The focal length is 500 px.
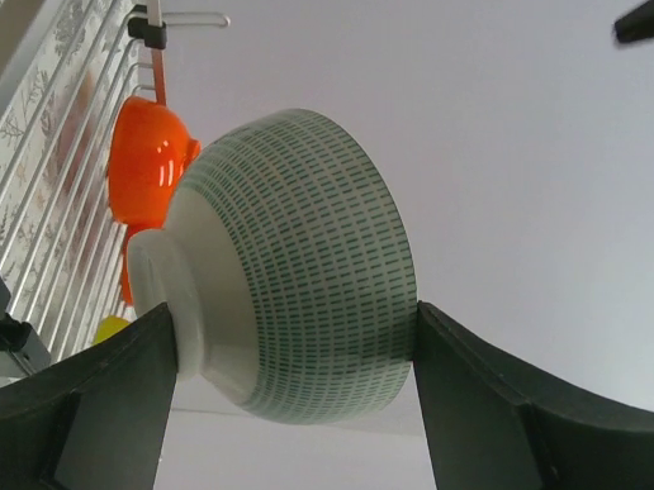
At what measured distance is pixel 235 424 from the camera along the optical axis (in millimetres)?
842

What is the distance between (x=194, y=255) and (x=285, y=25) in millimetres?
543

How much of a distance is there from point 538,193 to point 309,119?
25.46 inches

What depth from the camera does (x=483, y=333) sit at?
0.824 m

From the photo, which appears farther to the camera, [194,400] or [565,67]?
[194,400]

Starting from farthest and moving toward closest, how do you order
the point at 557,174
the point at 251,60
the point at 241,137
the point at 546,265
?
the point at 546,265 > the point at 557,174 > the point at 251,60 > the point at 241,137

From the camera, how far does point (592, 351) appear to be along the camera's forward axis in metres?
0.855

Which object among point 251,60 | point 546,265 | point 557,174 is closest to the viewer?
point 251,60

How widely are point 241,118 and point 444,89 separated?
266mm

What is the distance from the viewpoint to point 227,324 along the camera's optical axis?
13.1cm

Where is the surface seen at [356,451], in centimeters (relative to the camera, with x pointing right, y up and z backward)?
(5.0, -35.2, -84.8)

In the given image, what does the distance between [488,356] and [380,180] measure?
5.8 centimetres

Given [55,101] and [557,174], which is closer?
[55,101]

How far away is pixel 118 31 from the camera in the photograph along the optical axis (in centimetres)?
49.0

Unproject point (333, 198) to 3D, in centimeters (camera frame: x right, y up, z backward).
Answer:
(0.2, 1.2, -13.3)

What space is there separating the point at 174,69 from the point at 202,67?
0.035m

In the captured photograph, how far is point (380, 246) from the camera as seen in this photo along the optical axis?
0.133m

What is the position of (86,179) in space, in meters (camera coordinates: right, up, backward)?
(-0.226, 0.062, -0.456)

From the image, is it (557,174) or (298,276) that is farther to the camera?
(557,174)

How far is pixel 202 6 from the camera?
1.929ft

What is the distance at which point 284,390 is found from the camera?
13.5 centimetres

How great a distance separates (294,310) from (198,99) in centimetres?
56.8

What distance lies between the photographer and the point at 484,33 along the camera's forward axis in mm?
623
